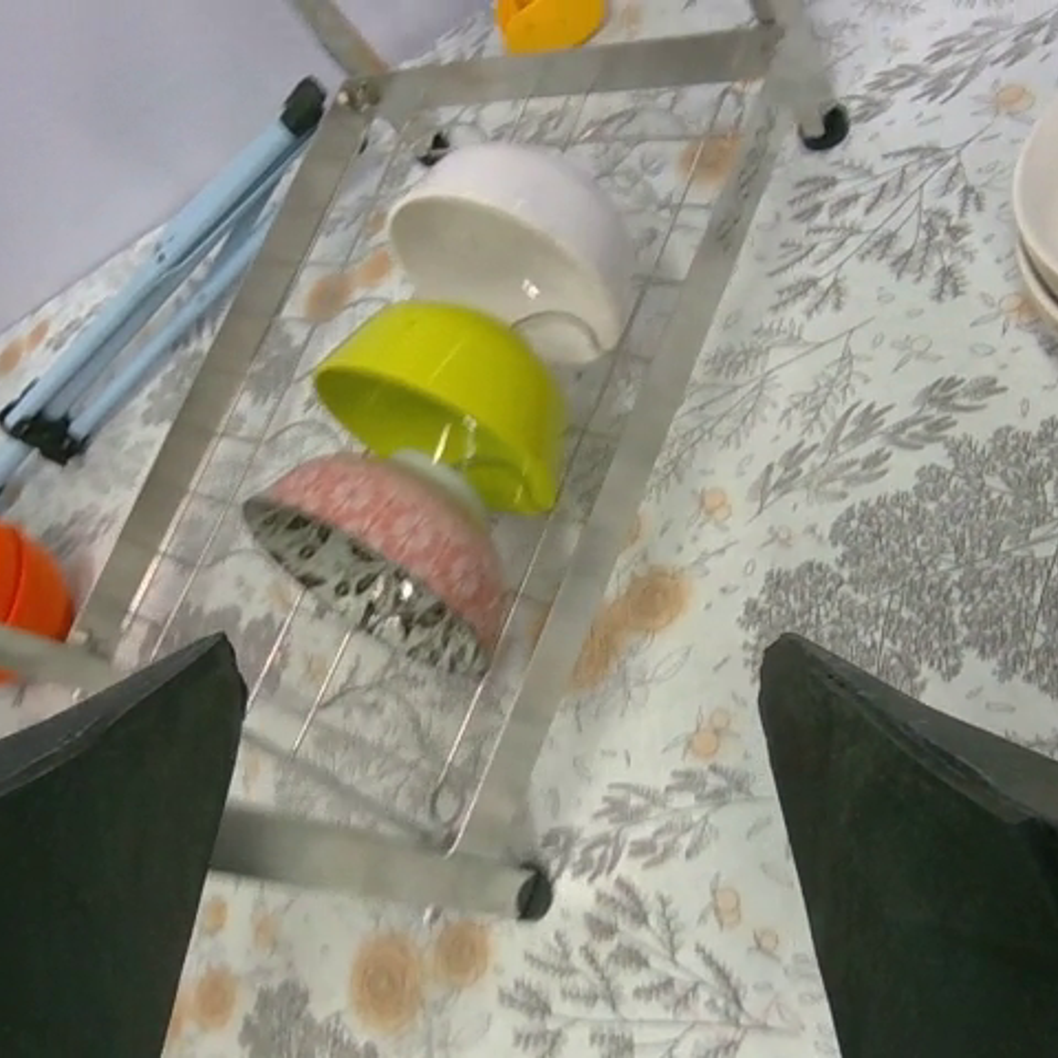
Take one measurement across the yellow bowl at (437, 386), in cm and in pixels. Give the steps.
Actual size: about 9.3 cm
Opposite edges: (342, 343), (560, 444)
Size in the image = sqrt((560 - 342)^2 + (444 - 343)^2) = 240 px
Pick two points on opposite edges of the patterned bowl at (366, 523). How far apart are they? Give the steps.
Actual size: about 9.5 cm
Opposite edges: (275, 482), (505, 603)
Size in the image = sqrt((505 - 275)^2 + (603 - 482)^2) = 260 px
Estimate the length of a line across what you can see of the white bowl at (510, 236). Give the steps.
Actual size: about 9.3 cm
Opposite edges: (414, 189), (628, 294)
Size in the image = sqrt((628 - 414)^2 + (294 - 189)^2) = 238 px
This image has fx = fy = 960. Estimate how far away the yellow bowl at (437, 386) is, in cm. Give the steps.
Depth = focal length * actual size / size in the image = 960 * 9.3 / 240 = 37.2 cm
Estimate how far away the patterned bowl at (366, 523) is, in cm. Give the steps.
Depth = focal length * actual size / size in the image = 960 * 9.5 / 260 = 35.1 cm
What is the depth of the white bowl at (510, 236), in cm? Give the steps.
Depth = focal length * actual size / size in the image = 960 * 9.3 / 238 = 37.5 cm
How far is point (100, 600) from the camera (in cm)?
58.3
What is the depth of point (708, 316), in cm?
43.5
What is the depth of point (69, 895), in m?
0.092
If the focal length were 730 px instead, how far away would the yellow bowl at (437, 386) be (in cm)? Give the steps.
Depth = focal length * actual size / size in the image = 730 * 9.3 / 240 = 28.3 cm
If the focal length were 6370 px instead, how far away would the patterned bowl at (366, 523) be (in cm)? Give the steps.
Depth = focal length * actual size / size in the image = 6370 * 9.5 / 260 = 232.8 cm
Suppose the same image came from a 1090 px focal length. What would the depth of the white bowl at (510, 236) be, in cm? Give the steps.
Depth = focal length * actual size / size in the image = 1090 * 9.3 / 238 = 42.6 cm
